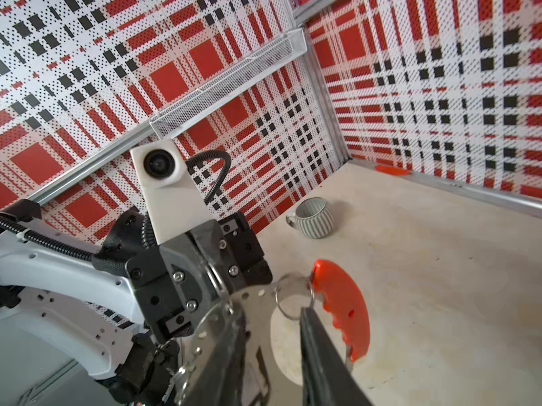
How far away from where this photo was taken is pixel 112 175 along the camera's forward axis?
60.9 cm

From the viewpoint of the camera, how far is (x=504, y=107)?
40.2 centimetres

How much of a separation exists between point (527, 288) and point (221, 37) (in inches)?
31.25

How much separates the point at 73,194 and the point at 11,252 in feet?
1.341

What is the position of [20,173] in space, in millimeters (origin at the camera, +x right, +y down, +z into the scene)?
(-590, -67, 536)

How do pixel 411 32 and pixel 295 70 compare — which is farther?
pixel 295 70

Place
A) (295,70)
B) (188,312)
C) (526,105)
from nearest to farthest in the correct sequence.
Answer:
(188,312) → (526,105) → (295,70)

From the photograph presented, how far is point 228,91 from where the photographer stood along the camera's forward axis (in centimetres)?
62.1

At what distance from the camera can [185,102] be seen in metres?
0.584

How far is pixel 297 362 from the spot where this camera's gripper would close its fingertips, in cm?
2.8

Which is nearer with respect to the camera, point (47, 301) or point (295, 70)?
point (47, 301)

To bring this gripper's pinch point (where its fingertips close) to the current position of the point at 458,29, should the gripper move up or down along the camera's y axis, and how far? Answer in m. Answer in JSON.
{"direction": "up", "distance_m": 0.329}

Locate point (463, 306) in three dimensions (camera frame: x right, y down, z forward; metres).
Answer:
(0.298, 0.150, 0.354)

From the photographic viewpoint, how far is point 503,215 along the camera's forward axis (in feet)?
1.394

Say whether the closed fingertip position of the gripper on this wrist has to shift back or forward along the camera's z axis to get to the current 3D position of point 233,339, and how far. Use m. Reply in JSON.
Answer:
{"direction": "back", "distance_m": 0.020}

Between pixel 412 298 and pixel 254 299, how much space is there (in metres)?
0.393

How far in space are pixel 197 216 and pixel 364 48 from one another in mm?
590

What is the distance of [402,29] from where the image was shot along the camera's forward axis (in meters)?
0.454

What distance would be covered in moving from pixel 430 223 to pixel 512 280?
0.513 ft

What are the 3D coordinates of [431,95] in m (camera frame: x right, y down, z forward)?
(0.351, -0.222, 0.493)

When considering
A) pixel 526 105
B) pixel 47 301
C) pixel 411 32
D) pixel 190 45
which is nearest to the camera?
pixel 47 301

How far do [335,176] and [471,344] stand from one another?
1.774ft

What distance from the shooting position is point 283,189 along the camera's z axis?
0.833 m

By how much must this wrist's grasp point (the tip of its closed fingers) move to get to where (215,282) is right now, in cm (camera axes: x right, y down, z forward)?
(-2.7, -1.1, 1.9)

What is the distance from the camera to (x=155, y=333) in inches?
6.81

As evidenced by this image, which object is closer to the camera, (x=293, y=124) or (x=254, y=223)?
(x=293, y=124)

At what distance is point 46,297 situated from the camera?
0.331 meters
